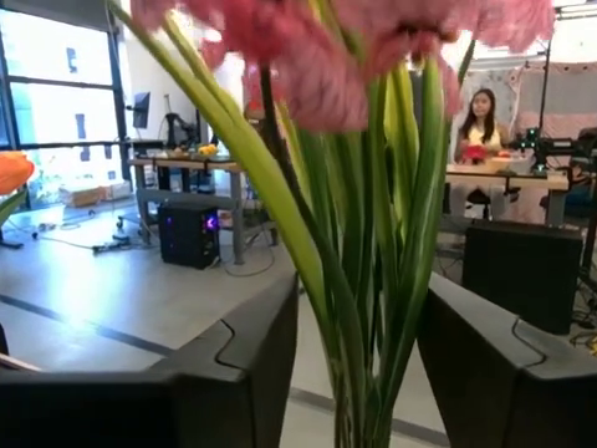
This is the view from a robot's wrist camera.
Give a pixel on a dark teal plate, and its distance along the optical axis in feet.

I can't see the dark teal plate here.

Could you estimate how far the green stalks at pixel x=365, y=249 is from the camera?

~0.3 ft.

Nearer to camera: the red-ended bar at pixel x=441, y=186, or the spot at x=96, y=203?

There isn't a red-ended bar in this view.

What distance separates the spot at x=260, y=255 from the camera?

~11.9 ft.

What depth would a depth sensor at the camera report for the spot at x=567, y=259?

~6.9 ft.

